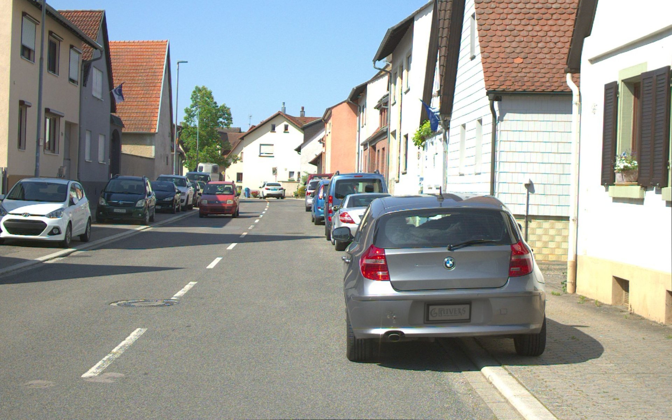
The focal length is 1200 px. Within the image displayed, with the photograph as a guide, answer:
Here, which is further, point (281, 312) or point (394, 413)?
point (281, 312)

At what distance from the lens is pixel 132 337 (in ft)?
39.6

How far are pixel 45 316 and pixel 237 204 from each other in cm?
3667

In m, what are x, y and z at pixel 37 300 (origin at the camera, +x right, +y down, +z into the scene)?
(-3.83, 1.22, 15.52)

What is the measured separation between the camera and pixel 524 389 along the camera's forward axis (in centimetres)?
889

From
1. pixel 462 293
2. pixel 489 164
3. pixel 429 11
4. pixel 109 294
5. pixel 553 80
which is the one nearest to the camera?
pixel 462 293

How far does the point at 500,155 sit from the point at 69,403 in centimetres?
1686

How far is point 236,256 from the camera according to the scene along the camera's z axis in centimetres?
2463

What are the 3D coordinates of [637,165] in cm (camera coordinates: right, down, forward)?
(361, -48, 1426)

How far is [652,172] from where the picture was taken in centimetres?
1362

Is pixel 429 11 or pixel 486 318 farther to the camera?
pixel 429 11

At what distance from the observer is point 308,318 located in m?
13.7

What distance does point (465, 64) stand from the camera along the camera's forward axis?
29604 millimetres

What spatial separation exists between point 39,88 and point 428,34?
1331 cm

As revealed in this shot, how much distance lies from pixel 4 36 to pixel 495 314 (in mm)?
30549

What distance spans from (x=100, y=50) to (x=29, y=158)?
47.0ft

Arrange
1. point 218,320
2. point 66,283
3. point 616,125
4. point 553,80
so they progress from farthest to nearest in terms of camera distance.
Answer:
1. point 553,80
2. point 66,283
3. point 616,125
4. point 218,320

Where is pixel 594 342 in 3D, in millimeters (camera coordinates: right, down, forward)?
(2504, 1297, 11499)

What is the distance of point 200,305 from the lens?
14885 mm

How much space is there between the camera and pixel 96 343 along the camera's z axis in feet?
38.2

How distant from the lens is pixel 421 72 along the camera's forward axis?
4192 centimetres

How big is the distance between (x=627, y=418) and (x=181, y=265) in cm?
1520

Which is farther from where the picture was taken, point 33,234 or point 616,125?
point 33,234
